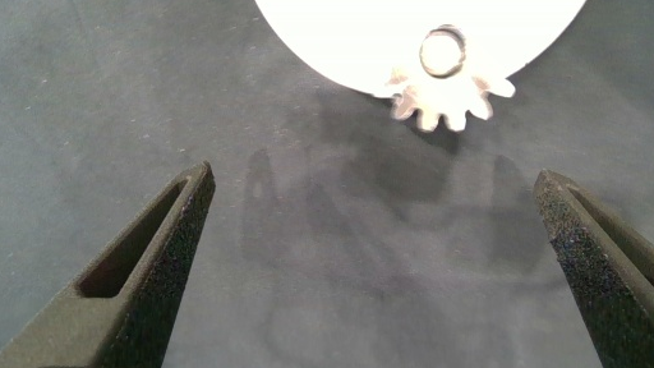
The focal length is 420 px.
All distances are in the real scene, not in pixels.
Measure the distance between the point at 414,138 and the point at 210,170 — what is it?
9.2cm

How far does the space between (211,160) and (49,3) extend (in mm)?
94

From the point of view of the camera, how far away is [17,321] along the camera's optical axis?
8.23 inches

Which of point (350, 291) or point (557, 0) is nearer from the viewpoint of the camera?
point (557, 0)

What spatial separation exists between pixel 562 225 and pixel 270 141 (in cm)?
11.9

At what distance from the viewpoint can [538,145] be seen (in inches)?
6.85

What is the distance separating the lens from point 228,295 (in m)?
0.198

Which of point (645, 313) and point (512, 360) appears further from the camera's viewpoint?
point (512, 360)

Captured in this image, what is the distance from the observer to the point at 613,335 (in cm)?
8.3

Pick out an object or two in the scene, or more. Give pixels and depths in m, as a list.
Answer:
- larger gear (450, 83): 0.139 m

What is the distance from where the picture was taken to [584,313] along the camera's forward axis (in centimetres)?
9.6

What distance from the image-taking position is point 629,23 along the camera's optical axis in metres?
0.163

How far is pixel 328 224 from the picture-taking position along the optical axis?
18.7 cm

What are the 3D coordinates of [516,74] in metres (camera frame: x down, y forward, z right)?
(-0.045, 0.169, 0.078)

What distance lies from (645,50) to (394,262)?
136 mm

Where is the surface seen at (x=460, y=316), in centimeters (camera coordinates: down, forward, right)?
(6.2, 19.1, 6.3)

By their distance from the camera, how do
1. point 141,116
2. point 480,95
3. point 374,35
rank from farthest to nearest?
point 141,116, point 374,35, point 480,95

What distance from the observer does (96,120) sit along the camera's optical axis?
18.6cm
